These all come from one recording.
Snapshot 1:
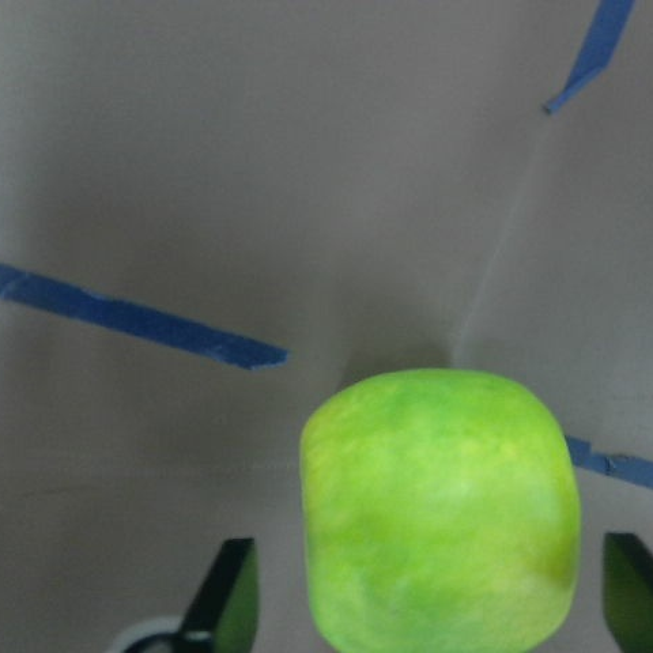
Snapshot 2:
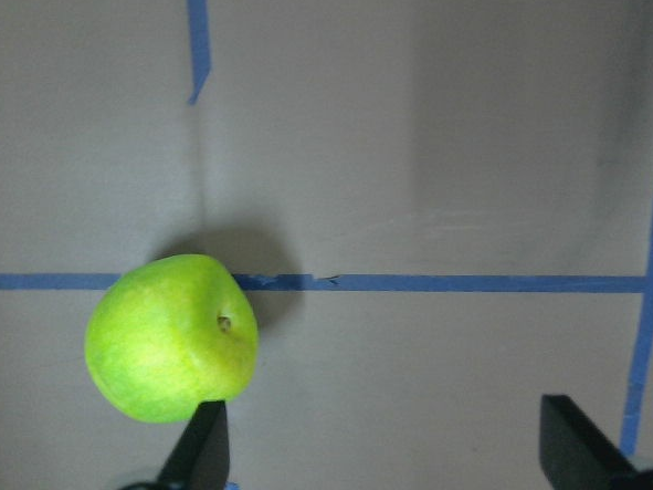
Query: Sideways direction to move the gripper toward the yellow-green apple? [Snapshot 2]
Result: Left.
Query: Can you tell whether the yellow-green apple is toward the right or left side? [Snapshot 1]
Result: Right.
